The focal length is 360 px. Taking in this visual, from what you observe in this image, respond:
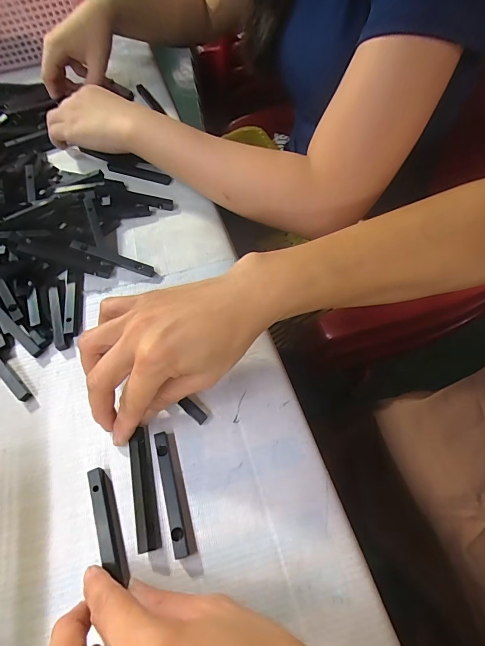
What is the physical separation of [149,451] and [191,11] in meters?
0.580

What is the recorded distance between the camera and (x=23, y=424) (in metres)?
0.261

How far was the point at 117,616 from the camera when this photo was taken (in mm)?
157

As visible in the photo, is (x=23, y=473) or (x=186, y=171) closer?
(x=23, y=473)

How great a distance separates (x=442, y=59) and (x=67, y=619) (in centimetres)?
41.5

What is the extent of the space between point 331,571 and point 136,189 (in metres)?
0.393

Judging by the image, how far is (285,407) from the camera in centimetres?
26.3

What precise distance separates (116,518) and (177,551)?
4.6 cm

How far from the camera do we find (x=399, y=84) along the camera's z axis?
27.1 cm

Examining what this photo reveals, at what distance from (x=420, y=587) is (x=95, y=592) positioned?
0.298m

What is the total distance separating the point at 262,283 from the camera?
228 mm

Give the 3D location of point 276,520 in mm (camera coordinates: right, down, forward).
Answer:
(21, 124, 225)

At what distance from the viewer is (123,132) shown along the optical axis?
1.103 feet

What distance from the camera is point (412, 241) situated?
0.246 m

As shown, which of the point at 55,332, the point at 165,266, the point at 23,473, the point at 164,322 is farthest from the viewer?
the point at 165,266

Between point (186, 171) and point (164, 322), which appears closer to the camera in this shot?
point (164, 322)

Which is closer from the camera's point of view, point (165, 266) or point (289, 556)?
point (289, 556)

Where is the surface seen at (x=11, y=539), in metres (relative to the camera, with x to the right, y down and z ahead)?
(-0.144, 0.135, 0.224)

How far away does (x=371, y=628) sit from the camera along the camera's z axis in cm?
19.8

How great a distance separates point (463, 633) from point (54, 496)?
13.87 inches

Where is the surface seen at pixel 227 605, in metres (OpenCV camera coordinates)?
(-0.007, 0.134, 0.170)

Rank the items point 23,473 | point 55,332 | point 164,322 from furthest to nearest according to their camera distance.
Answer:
point 55,332 → point 23,473 → point 164,322

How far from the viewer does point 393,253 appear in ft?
0.803
